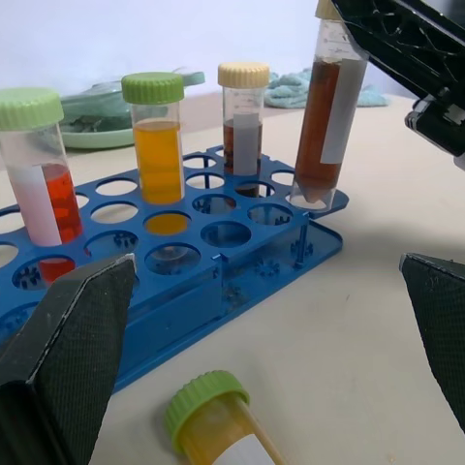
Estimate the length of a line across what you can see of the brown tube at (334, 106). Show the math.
Actual size ~ 2.6 cm
Edges: (306, 103), (354, 109)
Size in the image = sqrt((354 - 306)**2 + (109 - 103)**2) = 48 px
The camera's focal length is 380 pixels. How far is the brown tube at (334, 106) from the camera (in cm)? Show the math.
Depth = focal length * actual size / size in the image = 380 * 2.6 / 48 = 20.6 cm
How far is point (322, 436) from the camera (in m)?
0.15
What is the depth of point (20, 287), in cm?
18.2
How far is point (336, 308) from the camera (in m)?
0.22
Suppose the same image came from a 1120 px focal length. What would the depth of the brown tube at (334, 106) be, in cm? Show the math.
Depth = focal length * actual size / size in the image = 1120 * 2.6 / 48 = 60.7 cm
